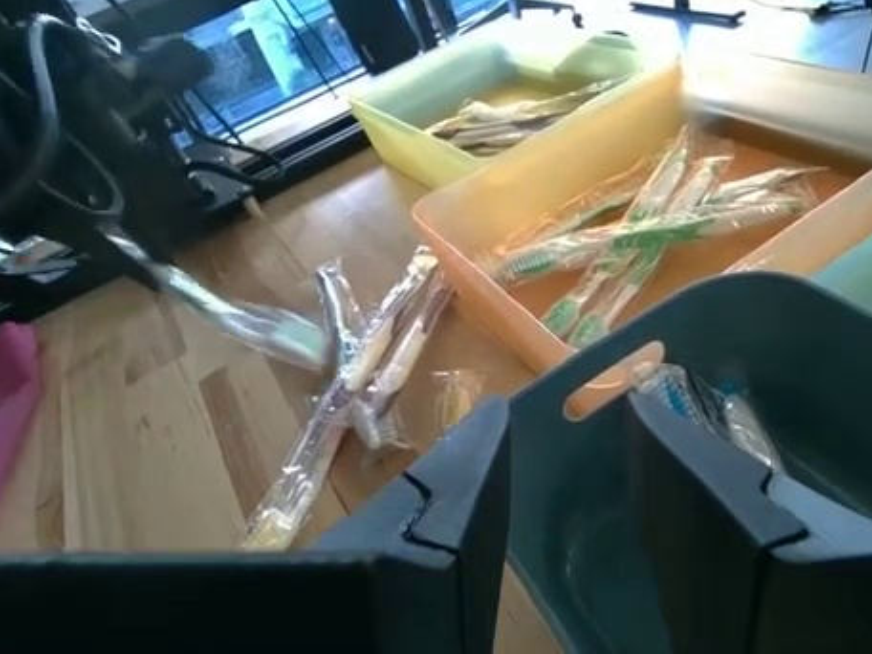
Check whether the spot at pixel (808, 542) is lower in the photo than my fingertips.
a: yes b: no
a

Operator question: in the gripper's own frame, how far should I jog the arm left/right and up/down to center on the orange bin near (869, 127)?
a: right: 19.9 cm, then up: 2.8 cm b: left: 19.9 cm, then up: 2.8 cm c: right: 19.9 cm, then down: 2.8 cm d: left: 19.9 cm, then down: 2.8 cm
a

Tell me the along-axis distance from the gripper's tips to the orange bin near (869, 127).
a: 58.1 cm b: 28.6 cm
b

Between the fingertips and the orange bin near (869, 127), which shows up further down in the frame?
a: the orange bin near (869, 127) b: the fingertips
b

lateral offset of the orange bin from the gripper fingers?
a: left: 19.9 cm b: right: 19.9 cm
b

